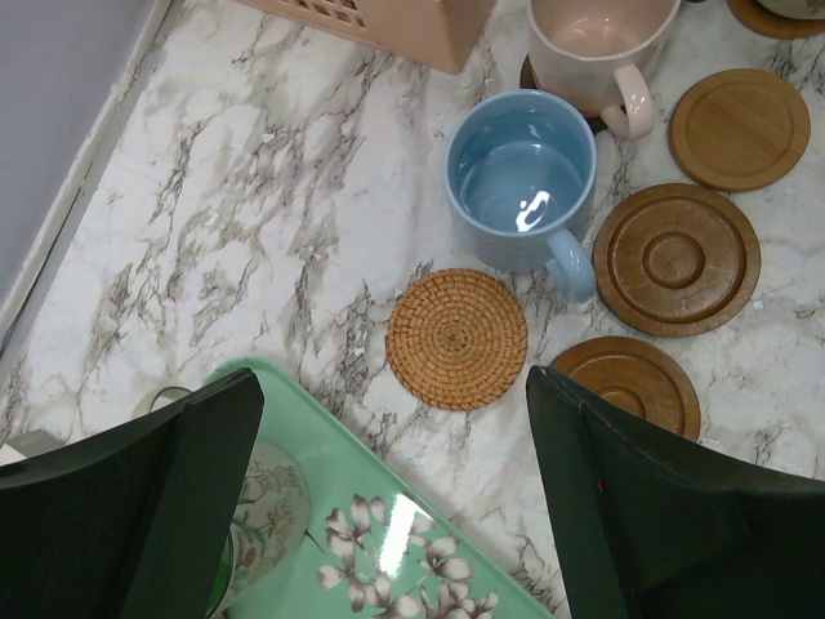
Query: left/right distance from the fingertips to the round woven rattan coaster seen at (456,335)
(Unit: centimetres)
Result: right 3.8 cm
Query: If the end effector travels 5 cm straight along where it's pointed, does it stop short of the dark brown round wooden coaster seen at (625,370)? Answer yes or no.
Result: yes
Query: Question for the scene: gripper goes 19 cm ahead in its facing direction — is the ribbed light blue ceramic mug seen at (520,164) still beyond it? Answer yes or no.
Result: yes
Query: Straight-line distance, gripper fingertips to the mint-green floral tray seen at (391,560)? (Unit: centimetres)
Result: 28.2 cm
Query: How far ahead of your fingertips is the round woven rattan coaster seen at (456,335), counting only the way the gripper faces? (Unit: centimetres)
Result: 15.2 cm
